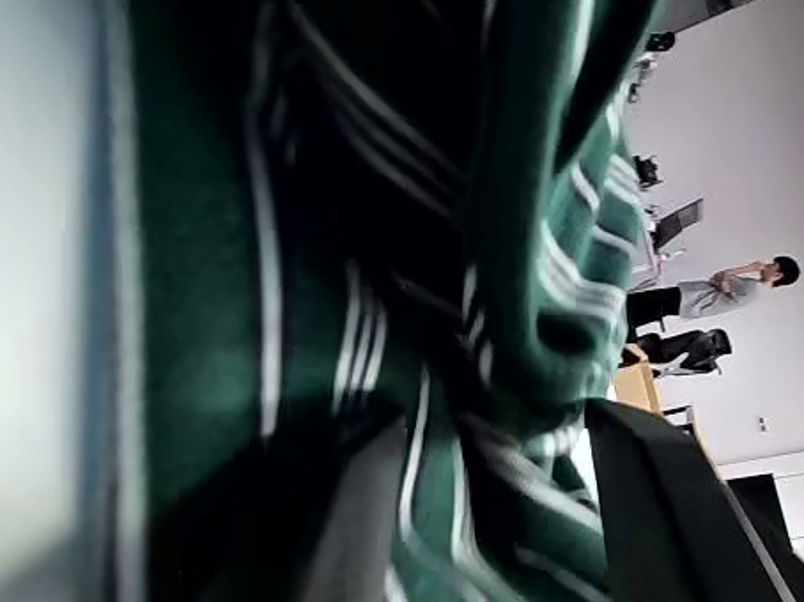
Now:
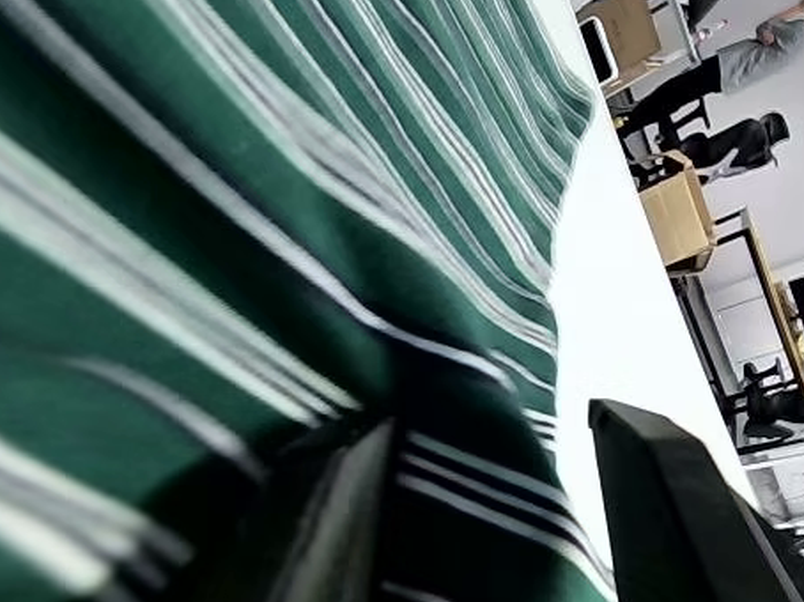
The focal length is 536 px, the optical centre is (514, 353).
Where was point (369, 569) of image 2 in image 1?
on the gripper
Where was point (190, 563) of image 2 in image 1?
on the gripper
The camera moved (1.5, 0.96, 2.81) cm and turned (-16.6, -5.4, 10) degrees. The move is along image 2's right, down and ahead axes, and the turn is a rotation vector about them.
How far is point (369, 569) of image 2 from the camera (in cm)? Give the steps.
Match in image 1: it moves with the camera, so can't triangulate
Estimated depth ≈ 8.0 cm
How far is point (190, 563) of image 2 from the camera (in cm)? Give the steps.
Match in image 1: it moves with the camera, so can't triangulate
Estimated depth ≈ 7.0 cm
